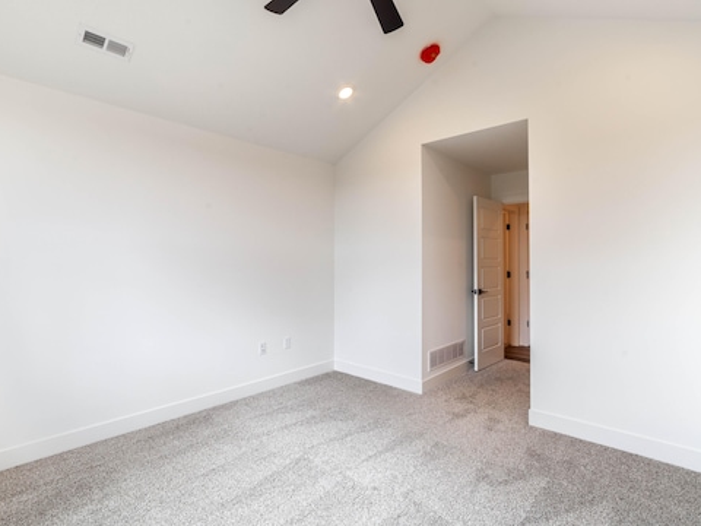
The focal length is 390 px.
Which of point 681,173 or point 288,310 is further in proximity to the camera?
point 288,310

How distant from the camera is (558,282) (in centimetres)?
303

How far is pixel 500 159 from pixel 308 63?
7.89ft

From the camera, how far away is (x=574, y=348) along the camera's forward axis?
9.73ft

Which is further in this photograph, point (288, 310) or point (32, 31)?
point (288, 310)

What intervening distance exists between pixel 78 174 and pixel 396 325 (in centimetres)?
301

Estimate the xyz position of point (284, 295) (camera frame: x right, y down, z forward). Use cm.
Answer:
(-70, 34, 408)

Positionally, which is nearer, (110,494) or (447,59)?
(110,494)

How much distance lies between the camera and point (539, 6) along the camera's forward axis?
2.94 meters

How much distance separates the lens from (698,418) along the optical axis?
8.22 ft

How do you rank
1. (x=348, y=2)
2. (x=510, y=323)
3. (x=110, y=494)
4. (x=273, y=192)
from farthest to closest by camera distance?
(x=510, y=323) > (x=273, y=192) > (x=348, y=2) > (x=110, y=494)

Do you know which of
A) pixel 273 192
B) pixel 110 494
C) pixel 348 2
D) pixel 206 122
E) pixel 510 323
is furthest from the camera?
pixel 510 323

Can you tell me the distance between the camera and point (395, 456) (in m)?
2.63

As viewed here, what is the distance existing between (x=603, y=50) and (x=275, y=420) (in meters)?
3.74

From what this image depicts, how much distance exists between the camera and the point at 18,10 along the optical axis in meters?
2.08

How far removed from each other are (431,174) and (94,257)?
3.04 m

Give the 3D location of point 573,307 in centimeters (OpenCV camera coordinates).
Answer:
(166, 33, 297)

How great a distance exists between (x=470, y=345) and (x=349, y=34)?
3523mm

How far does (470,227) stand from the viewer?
4.63m

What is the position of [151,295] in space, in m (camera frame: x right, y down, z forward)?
(-1.59, 0.26, 3.08)

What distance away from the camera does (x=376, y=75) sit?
3.49m

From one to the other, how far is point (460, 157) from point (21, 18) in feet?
12.3

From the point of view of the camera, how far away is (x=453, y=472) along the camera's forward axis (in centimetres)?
244
